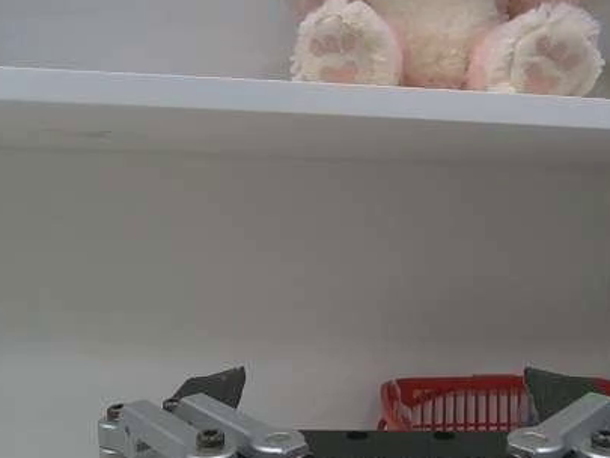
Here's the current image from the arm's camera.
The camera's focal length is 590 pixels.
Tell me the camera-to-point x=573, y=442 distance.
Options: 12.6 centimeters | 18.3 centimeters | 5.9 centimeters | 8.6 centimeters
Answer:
12.6 centimeters
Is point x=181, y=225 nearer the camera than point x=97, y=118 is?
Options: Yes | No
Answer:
No
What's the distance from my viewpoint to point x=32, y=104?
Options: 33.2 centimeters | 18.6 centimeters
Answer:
33.2 centimeters
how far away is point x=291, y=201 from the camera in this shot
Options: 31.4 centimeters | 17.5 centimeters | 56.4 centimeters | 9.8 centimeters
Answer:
56.4 centimeters
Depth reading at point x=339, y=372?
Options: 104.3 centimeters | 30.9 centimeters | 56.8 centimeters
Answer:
56.8 centimeters
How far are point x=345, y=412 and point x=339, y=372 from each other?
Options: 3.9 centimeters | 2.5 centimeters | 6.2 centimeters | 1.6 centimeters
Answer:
3.9 centimeters
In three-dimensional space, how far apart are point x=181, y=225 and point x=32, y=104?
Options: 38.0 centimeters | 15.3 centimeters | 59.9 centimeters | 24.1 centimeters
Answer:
24.1 centimeters
